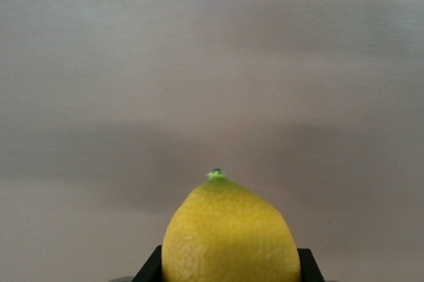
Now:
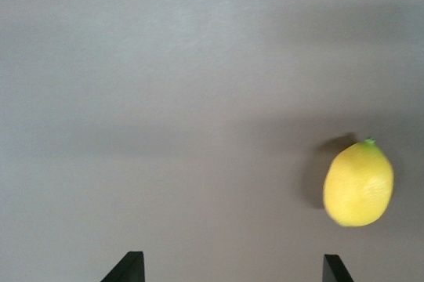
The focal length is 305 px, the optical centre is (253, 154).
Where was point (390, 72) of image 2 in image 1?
[147, 72]
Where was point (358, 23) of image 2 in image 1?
[89, 2]
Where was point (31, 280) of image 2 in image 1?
out of view
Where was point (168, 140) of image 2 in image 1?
out of view
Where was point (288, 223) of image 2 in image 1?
[59, 259]
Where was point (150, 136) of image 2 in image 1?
out of view
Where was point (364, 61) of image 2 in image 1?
[109, 55]
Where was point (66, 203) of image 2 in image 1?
out of view
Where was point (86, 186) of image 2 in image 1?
out of view
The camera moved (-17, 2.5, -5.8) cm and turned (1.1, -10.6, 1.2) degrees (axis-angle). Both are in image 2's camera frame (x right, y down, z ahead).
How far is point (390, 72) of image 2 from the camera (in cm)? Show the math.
In image 1: (147, 72)
Lens distortion: small
Without the rotation = (147, 72) rotated by (-1.1, 10.6, -1.2) degrees = (206, 83)
Shift in x = 206 - 390 = -184 px
Pixels from centre = 206 - 253 = -47 px
Depth = (focal length * move right - pixels from centre * move ahead) / shift = (305 * (-17) - (-47) * (-5.8)) / (-184) = (-5185 - 272.6) / (-184) = -5457.6 / (-184) = 29.7 cm
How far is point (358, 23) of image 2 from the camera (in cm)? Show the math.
In image 1: (89, 2)
Lens distortion: small
Without the rotation = (89, 2) rotated by (-1.1, 10.6, -1.2) degrees = (154, 23)
Shift in x = 154 - 358 = -204 px
Pixels from centre = 154 - 253 = -99 px
Depth = (focal length * move right - pixels from centre * move ahead) / shift = (305 * (-17) - (-99) * (-5.8)) / (-204) = (-5185 - 574.2) / (-204) = -5759.2 / (-204) = 28.2 cm
